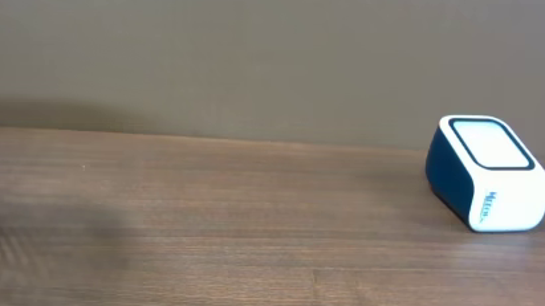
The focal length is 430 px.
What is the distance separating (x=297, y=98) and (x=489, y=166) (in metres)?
0.26

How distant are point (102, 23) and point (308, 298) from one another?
1.423 feet

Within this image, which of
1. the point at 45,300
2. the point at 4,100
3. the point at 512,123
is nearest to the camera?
the point at 45,300

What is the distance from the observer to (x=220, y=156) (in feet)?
1.87

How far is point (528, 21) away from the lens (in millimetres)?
590

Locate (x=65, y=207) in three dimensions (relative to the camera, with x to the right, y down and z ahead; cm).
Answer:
(-21.7, 5.7, 42.9)

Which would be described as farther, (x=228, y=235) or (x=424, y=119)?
(x=424, y=119)

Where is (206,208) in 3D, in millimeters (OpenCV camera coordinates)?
(-72, 60, 455)

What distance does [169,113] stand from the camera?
614 millimetres

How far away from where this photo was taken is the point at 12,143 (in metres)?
0.55

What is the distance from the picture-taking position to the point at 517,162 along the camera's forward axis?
18.81 inches

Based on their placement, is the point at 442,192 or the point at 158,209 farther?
the point at 442,192

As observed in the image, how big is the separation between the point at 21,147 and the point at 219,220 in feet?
1.01

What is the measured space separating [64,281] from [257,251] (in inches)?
6.73

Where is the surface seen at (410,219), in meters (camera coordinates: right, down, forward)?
(0.148, 0.073, 0.480)

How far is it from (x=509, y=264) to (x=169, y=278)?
320 millimetres

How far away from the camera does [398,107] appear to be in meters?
0.63

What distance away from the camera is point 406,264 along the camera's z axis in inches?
15.94

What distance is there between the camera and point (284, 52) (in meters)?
0.59

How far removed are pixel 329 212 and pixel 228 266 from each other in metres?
0.15

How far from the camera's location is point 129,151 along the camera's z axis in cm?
56.1

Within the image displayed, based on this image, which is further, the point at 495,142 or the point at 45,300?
the point at 495,142

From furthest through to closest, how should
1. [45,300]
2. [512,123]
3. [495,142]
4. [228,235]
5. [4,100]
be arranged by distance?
[512,123] → [4,100] → [495,142] → [228,235] → [45,300]
